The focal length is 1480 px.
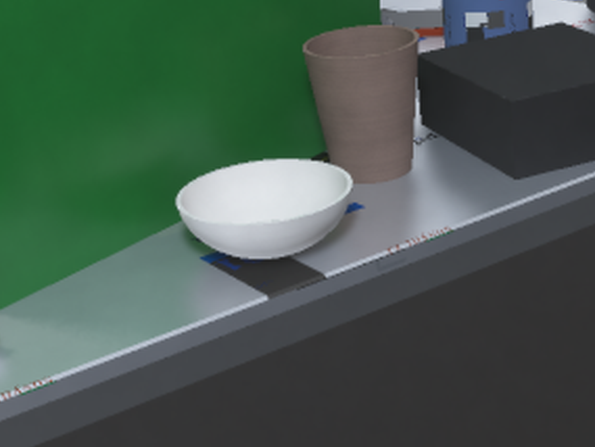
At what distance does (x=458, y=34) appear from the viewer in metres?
1.22

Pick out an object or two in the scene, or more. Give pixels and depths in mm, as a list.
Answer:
- bowl (266, 201): 995 mm

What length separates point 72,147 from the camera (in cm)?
92.7

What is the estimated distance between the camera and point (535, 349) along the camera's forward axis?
0.51 meters

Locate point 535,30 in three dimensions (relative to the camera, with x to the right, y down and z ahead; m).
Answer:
(0.181, -0.148, 1.147)

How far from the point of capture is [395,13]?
4.694ft

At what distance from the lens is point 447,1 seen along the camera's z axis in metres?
1.21

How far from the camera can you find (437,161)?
1.07 meters

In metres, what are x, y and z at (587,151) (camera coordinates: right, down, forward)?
(0.198, -0.050, 1.032)

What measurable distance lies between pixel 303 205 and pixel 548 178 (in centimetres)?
16.8

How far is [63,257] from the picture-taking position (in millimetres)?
939

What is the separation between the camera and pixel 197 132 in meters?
1.01
